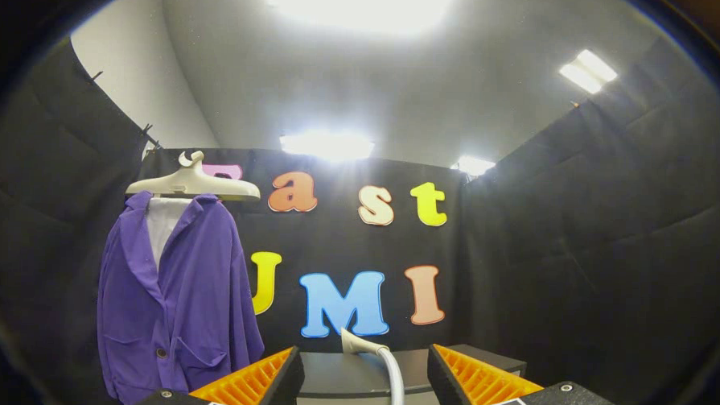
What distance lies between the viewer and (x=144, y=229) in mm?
440

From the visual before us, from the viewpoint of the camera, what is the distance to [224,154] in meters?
1.234

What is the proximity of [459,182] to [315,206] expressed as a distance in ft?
2.679

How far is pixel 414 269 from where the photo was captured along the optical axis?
3.626 feet

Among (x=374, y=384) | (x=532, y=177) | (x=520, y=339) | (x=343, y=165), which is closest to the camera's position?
(x=374, y=384)

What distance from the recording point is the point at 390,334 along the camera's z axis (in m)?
0.925

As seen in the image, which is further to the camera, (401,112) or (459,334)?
(401,112)

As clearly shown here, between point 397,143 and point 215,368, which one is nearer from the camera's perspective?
point 215,368

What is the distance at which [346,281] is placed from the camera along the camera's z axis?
3.376 feet

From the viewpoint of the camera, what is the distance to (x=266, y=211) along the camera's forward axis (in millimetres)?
1139

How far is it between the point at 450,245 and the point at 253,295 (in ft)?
3.014

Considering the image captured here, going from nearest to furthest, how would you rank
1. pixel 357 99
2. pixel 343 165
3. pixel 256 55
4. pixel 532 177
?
pixel 532 177 < pixel 343 165 < pixel 256 55 < pixel 357 99

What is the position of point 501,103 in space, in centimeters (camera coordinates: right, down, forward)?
(153.4, -131.8, 243.8)

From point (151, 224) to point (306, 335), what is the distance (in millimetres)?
728

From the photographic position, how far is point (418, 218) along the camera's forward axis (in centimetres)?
126.8

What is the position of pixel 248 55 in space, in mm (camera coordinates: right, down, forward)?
(-1016, -1624, 1936)

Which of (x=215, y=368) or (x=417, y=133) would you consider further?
(x=417, y=133)

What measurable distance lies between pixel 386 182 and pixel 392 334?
0.849 metres

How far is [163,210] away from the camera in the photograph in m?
0.485

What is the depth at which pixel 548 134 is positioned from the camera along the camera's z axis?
0.869 metres

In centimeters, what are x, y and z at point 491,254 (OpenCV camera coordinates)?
(59.4, 25.5, 106.6)

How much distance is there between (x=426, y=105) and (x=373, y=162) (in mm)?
1688

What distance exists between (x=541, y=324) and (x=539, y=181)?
25.06 inches
